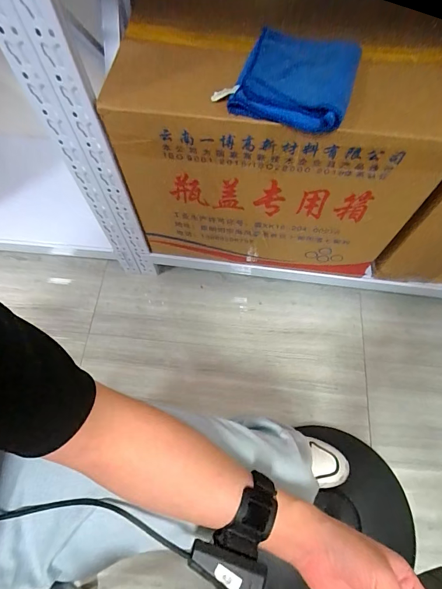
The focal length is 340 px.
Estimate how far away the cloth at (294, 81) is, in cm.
52.3
